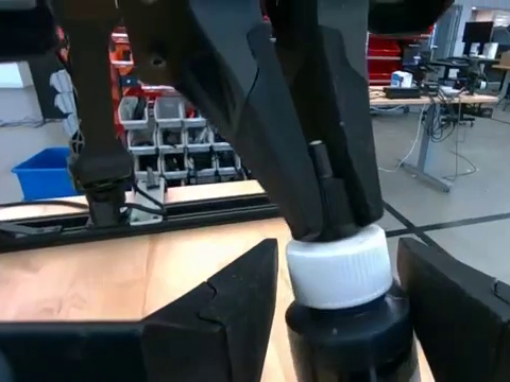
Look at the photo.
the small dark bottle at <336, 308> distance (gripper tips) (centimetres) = 2.9
